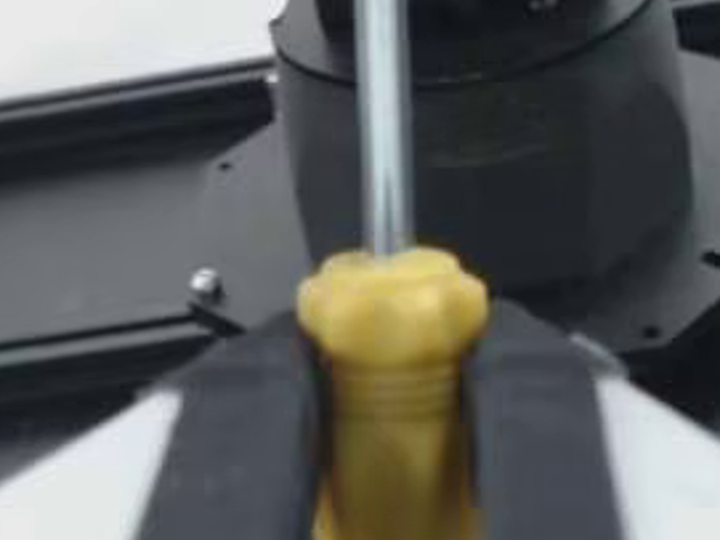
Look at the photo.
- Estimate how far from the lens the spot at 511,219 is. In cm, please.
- ~50.3 centimeters.
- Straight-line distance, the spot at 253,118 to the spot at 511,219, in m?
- ~0.216 meters.
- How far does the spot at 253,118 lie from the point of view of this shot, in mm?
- ~695 millimeters.
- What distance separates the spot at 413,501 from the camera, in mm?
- ~119 millimeters.
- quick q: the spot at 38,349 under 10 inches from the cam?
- No.
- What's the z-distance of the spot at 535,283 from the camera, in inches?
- ~20.2 inches.
